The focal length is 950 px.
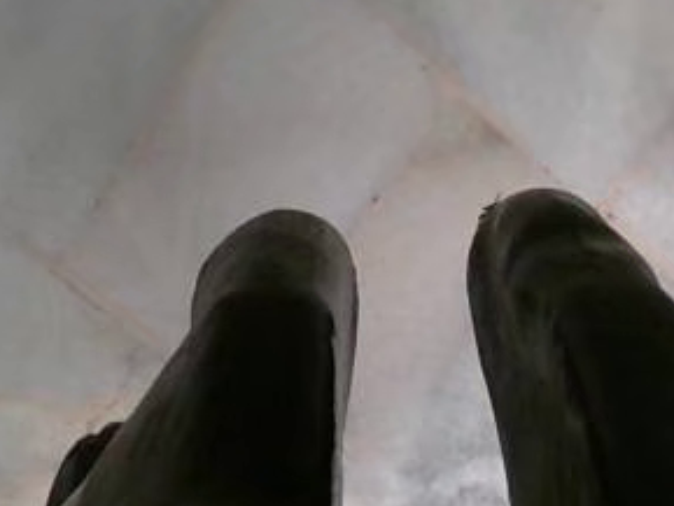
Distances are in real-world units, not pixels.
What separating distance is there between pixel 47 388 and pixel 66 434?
0.109ft

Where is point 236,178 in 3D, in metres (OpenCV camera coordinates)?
(-0.064, -0.047, 0.615)

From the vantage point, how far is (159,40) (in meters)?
0.628

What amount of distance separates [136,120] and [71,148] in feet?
0.150

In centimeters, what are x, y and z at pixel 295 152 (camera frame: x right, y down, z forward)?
(-2.7, -6.4, 61.5)

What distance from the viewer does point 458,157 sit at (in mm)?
614

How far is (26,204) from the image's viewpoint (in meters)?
0.619

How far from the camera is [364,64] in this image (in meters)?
0.622

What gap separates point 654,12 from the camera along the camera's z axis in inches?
24.38

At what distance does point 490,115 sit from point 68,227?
283 millimetres

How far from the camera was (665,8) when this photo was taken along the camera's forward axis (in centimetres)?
61.9

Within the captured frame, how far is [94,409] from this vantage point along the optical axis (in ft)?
2.037

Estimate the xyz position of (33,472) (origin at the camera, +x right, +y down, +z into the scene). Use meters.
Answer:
(-0.201, 0.146, 0.622)

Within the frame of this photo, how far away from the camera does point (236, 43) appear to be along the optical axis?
24.63 inches

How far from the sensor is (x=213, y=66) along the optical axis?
0.624 m

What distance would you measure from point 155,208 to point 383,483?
0.236m
